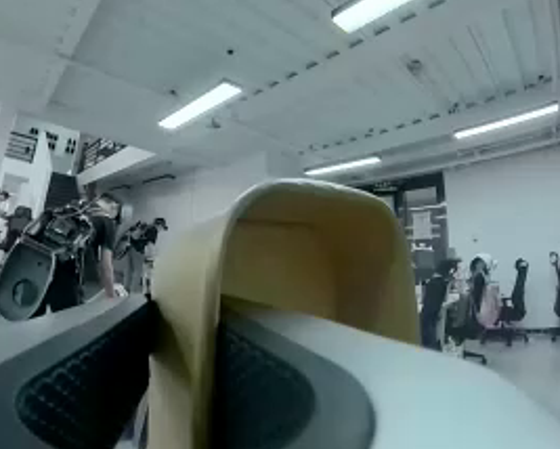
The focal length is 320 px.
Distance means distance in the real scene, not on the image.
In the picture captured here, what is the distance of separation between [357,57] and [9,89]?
410.7 cm

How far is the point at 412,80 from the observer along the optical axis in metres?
3.121

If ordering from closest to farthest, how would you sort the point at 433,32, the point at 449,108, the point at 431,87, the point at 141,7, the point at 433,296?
the point at 141,7
the point at 433,32
the point at 433,296
the point at 431,87
the point at 449,108

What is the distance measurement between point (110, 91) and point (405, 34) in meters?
3.102

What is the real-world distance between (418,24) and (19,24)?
130.90 inches

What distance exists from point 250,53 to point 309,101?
115.8cm

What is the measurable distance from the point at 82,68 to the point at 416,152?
4.578 m

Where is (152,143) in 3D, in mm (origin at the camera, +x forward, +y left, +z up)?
(4340, 1873, 1170)

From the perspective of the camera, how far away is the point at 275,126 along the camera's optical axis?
4.295m

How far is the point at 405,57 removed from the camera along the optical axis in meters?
2.708

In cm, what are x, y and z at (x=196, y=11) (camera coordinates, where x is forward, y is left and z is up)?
(195.5, 54.9, 157.2)

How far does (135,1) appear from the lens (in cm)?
175.0

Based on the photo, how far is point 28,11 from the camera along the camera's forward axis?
159.3cm

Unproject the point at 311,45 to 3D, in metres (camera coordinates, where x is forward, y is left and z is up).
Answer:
(2.483, -0.340, 1.484)

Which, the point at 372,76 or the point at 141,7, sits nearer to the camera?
the point at 141,7

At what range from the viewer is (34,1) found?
1.513 meters

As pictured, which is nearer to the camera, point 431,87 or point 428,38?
point 428,38

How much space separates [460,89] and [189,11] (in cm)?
299.0

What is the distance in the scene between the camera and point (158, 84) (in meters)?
3.022

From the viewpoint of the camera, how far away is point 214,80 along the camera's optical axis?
3014 mm

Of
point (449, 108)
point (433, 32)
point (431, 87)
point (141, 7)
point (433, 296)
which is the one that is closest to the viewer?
point (141, 7)

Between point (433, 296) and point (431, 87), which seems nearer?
point (433, 296)

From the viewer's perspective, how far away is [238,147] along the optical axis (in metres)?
4.961
